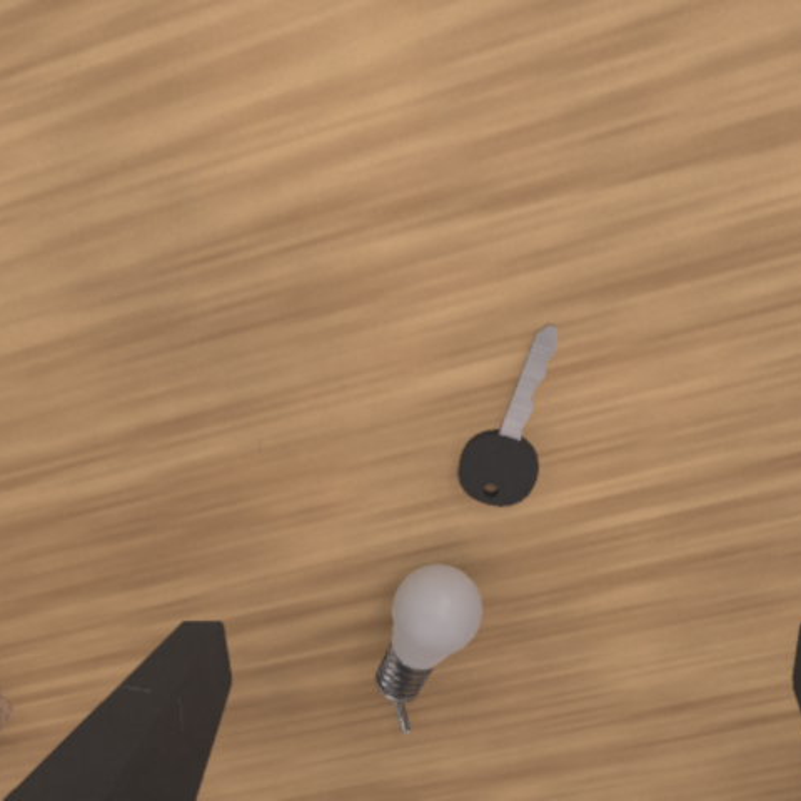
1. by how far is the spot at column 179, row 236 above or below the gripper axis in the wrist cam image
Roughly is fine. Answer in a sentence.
The end-effector-frame vertical offset from the gripper line to the spot at column 179, row 236 comes out to 5 centimetres up.
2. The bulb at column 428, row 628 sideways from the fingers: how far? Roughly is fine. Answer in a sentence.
In the left-right direction, the bulb at column 428, row 628 is displaced from the claw by 2 centimetres left.
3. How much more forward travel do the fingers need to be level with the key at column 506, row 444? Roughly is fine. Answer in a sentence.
The forward offset of the key at column 506, row 444 from the gripper's fingertips along the tool axis is 9 centimetres.
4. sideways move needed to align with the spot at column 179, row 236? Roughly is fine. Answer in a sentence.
The side-to-side move that centers the gripper on the spot at column 179, row 236 is 8 centimetres left.
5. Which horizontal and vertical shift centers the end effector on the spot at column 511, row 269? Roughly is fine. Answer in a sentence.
Lining up the fingers on the spot at column 511, row 269 means moving them 0 centimetres right and 4 centimetres up.
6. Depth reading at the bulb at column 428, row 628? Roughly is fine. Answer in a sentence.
The distance between the lens and the bulb at column 428, row 628 is 23 centimetres.
